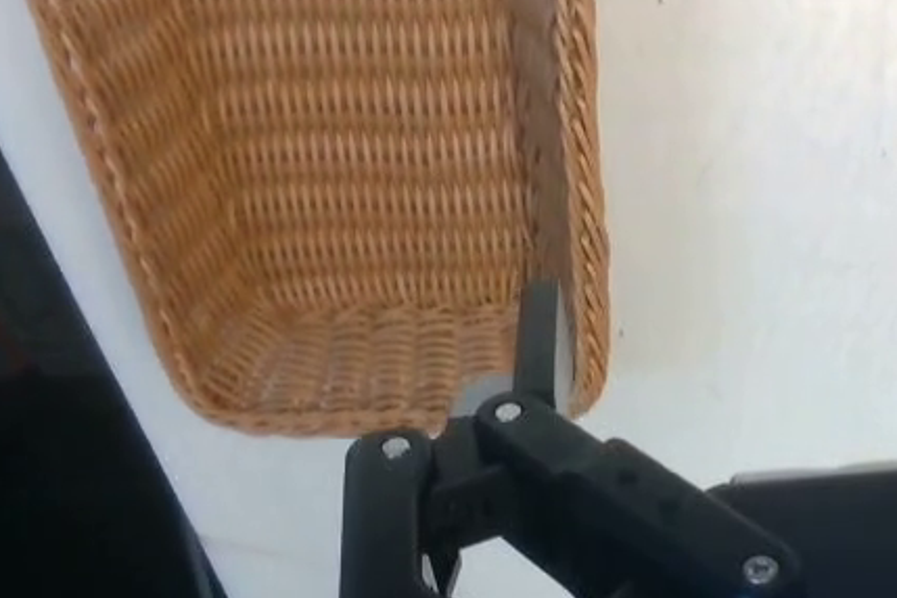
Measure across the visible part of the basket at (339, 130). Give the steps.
Actual size ≈ 19.7 cm
Edge pixels: (99, 186), (599, 186)
Apparent size = 599 − 99 = 500 px
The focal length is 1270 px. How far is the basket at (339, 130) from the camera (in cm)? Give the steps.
Depth = focal length × actual size ÷ apparent size = 1270 × 19.7 ÷ 500 = 50.0 cm
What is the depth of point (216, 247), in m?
0.574
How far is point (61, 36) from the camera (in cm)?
46.2
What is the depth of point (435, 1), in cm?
50.9
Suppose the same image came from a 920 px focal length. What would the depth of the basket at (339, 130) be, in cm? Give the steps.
Depth = focal length × actual size ÷ apparent size = 920 × 19.7 ÷ 500 = 36.2 cm
